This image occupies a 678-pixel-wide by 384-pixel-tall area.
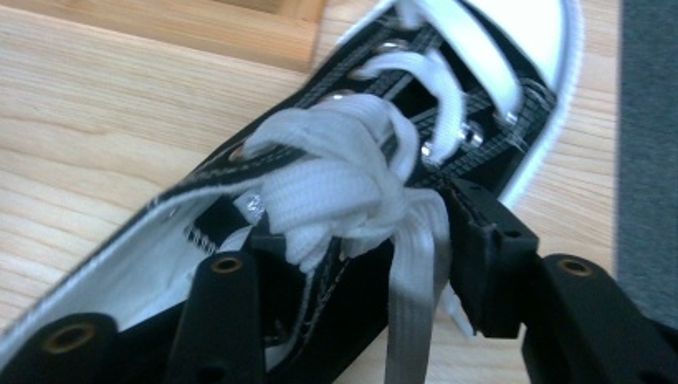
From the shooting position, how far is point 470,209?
85 millimetres

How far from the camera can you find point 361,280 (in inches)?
3.56

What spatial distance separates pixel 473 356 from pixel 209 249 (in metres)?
0.11

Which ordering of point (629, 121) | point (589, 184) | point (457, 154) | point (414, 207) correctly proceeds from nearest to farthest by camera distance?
point (414, 207) < point (457, 154) < point (589, 184) < point (629, 121)

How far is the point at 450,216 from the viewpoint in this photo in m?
0.09

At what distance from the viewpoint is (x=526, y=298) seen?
0.241 ft

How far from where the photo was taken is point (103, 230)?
145mm

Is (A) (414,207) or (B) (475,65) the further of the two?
(B) (475,65)

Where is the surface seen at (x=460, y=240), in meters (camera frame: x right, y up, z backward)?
(0.029, -0.012, -0.086)

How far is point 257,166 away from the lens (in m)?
0.09

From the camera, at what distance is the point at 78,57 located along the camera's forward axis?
0.532 feet

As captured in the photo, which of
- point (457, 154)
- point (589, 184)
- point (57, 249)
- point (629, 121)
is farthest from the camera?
point (629, 121)

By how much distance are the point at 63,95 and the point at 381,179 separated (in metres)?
0.15

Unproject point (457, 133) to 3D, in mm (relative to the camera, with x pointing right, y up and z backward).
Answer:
(38, 19, -116)

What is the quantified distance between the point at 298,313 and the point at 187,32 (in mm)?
139

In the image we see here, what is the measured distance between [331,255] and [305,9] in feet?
0.42

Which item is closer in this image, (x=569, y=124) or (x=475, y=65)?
(x=475, y=65)

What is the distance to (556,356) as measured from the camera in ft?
0.20

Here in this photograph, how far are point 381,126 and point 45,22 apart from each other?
0.573ft

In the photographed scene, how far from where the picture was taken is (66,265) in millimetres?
141

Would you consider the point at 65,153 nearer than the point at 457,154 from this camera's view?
No

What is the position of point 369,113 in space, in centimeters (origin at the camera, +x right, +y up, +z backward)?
(0.8, 2.0, -9.2)

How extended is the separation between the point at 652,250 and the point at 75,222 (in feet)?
3.42
